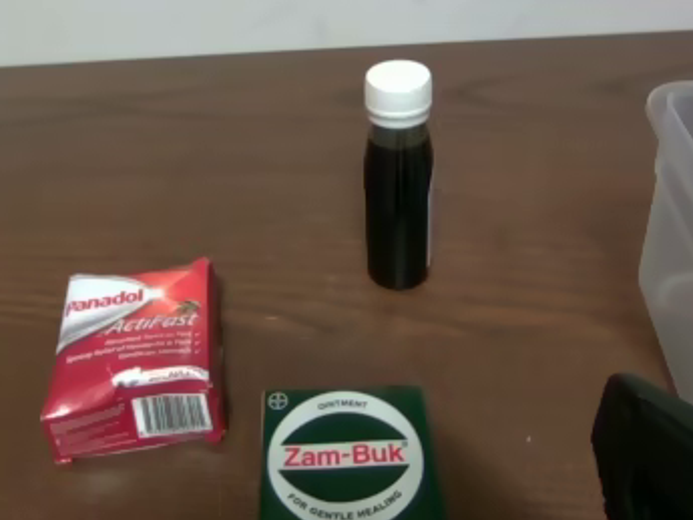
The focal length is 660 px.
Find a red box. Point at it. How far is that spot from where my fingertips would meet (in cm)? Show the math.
Where the fingertips would meet: at (264, 412), depth ≈ 9.5 cm
Red box: at (135, 360), depth ≈ 27.1 cm
Forward = object depth - fingertip depth = 27.1 - 9.5 = 17.6 cm
Right of the fingertips ≈ -5.5 cm
Down from the fingertips ≈ 4.0 cm
Total distance = √(forward² + right² + down²) = √(17.6² + (-5.5)² + 4.0²) = 18.9 cm
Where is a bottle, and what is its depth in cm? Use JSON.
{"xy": [400, 175], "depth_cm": 30.4}
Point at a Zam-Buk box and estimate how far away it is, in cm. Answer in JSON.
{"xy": [346, 462], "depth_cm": 23.4}
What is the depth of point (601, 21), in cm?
56.4
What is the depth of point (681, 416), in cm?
7.8
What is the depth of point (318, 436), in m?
0.24
